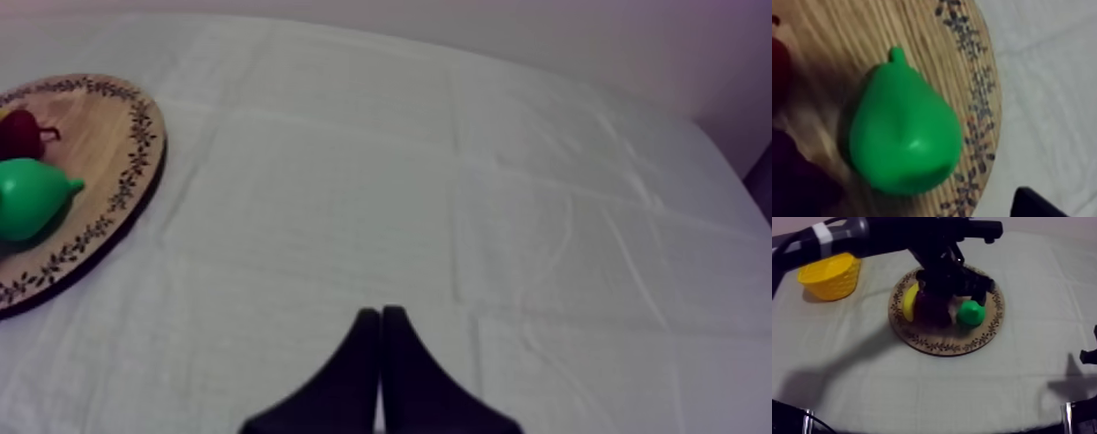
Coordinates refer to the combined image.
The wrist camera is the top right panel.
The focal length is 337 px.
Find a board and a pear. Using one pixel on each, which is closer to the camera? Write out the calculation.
Board: pixel (838, 17), depth ≈ 22.9 cm
Pear: pixel (903, 134), depth ≈ 18.2 cm
Depths: 18.2 < 22.9
Closer to the camera: pear
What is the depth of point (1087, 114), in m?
0.307
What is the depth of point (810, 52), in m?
0.224
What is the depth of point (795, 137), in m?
0.224
